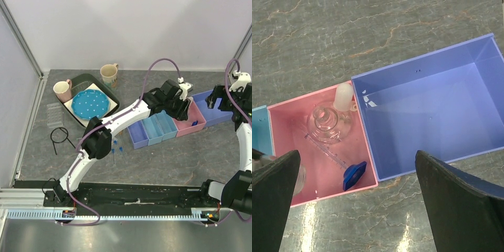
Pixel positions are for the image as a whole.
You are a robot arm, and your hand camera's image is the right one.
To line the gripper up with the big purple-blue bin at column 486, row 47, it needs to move 0.202 m right.
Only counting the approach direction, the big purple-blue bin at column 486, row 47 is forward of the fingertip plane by 0.217 m.
